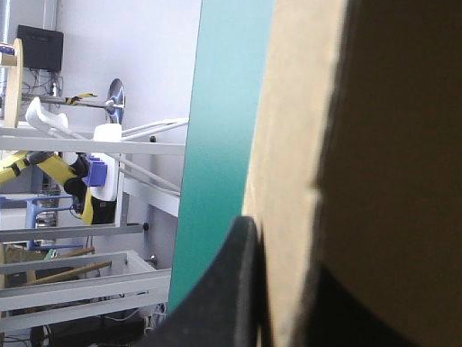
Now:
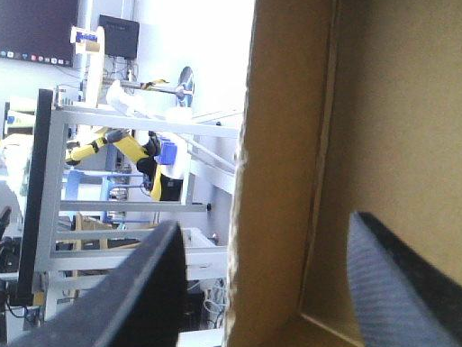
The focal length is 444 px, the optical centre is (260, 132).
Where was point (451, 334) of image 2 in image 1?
on the gripper
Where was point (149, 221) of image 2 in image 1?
[82, 245]
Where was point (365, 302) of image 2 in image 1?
on the gripper
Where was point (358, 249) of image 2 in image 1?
on the gripper
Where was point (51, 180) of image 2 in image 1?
out of view
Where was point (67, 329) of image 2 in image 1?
on the gripper
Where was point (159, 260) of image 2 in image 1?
on the gripper
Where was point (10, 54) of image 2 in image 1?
out of view
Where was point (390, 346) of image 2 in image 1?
on the gripper
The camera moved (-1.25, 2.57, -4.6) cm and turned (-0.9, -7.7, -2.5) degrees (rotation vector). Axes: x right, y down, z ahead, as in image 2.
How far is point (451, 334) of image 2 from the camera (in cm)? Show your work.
Same point in image 1: it moves with the camera, so can't triangulate
Depth by eye ~ 6.5 cm
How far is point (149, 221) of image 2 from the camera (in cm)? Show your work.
Same point in image 1: (82, 245)
Lens distortion: small
Without the rotation = (82, 245) rotated by (0.9, 7.7, 2.5) degrees = (144, 227)
Disparity in y = 227 - 221 = 6 px, too small to triangulate
Depth by eye ~ 269.3 cm
